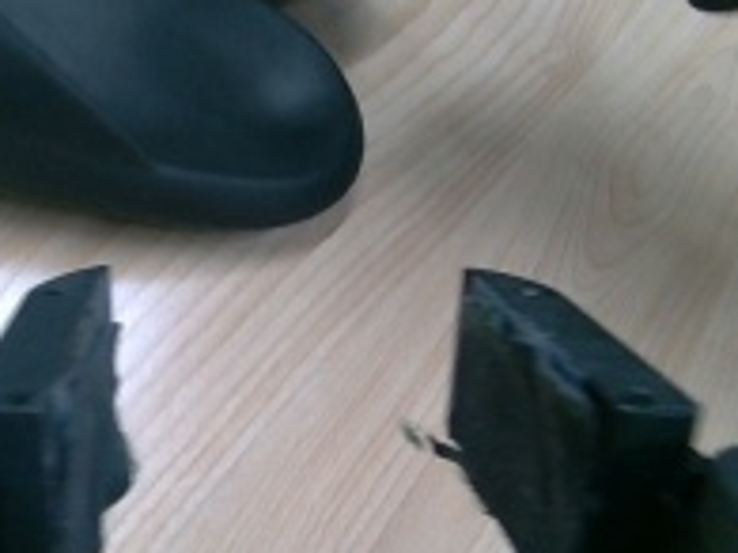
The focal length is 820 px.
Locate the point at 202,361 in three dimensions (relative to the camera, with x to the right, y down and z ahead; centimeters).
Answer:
(-4.5, 2.3, 21.8)

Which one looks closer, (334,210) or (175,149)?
(175,149)

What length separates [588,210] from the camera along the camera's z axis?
332 millimetres

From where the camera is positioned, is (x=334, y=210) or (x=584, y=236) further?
(x=584, y=236)

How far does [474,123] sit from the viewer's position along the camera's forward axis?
32.8cm

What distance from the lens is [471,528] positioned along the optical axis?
9.09 inches

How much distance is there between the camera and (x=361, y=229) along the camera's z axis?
0.891 ft

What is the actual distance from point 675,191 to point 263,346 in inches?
8.24

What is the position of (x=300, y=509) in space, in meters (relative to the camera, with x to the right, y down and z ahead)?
(-0.018, 0.060, 0.209)

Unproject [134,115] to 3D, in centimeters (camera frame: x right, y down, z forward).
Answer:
(-6.3, -4.3, 21.5)

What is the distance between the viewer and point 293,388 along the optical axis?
0.23m

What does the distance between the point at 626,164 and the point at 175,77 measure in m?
0.20

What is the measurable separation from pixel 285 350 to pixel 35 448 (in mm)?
163

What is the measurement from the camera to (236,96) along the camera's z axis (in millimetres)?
238

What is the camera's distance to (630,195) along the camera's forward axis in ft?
1.15

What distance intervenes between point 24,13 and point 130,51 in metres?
0.03

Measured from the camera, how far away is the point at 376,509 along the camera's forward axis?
0.22m

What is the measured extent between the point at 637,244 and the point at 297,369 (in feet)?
0.53

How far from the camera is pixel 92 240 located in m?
0.22

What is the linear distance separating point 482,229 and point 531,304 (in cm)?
19.8

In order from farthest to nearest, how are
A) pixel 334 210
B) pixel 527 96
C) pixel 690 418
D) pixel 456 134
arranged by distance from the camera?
pixel 527 96
pixel 456 134
pixel 334 210
pixel 690 418

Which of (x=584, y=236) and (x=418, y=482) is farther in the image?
(x=584, y=236)

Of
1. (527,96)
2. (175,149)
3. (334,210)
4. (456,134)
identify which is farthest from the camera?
(527,96)
